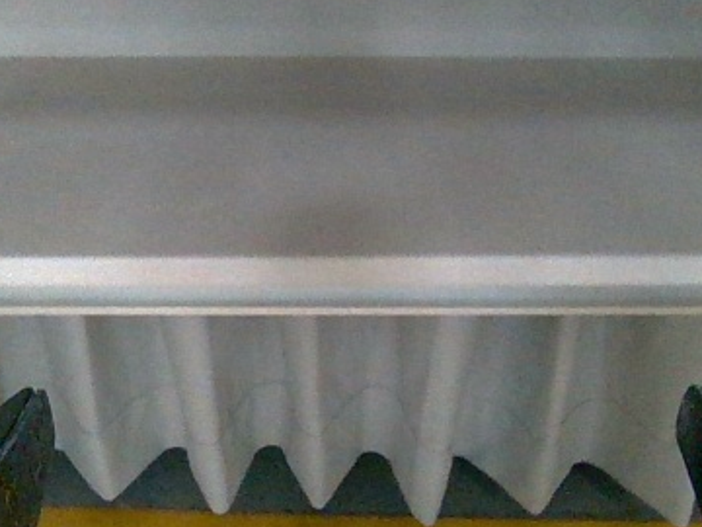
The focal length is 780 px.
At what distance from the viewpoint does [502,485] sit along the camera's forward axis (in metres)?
0.864

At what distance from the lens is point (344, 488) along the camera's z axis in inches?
34.25

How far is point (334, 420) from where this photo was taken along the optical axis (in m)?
0.857

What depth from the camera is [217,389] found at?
31.68 inches

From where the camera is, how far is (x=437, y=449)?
849 mm

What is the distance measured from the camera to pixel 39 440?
0.095 m

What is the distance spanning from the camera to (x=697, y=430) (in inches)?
3.93
